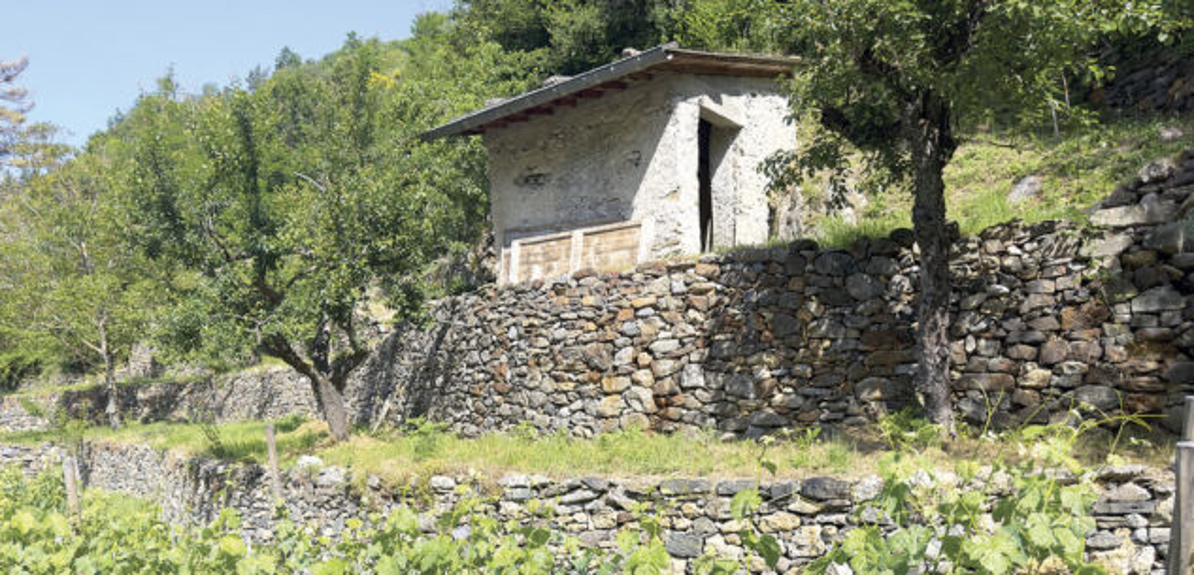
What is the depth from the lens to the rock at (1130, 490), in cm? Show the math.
Edge pixels: (1102, 496), (1153, 497)
Actual size across the view: about 35.6 cm
Size in the image = sqrt((1153 - 1102)^2 + (497 - 496)^2) = 51 px
Focal length: about 790 px
Distance = focal length * actual size / size in the image = 790 * 35.6 / 51 = 551.5 cm
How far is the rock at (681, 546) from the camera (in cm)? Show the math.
Edge pixels: (664, 542), (702, 547)
Actual size across the view: about 33.7 cm
Size in the image = sqrt((702 - 664)^2 + (547 - 542)^2) = 38 px
Distance = focal length * actual size / size in the image = 790 * 33.7 / 38 = 700.6 cm
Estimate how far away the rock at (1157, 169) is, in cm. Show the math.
Edge pixels: (1136, 176), (1176, 167)
Actual size across the view: about 37.3 cm
Size in the image = sqrt((1176 - 1136)^2 + (176 - 167)^2) = 41 px
Distance = focal length * actual size / size in the image = 790 * 37.3 / 41 = 718.7 cm
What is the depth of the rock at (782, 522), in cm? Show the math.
Edge pixels: (759, 521), (801, 521)
Actual size across the view: about 35.2 cm
Size in the image = 801 - 759 = 42 px
Distance = focal length * actual size / size in the image = 790 * 35.2 / 42 = 662.1 cm
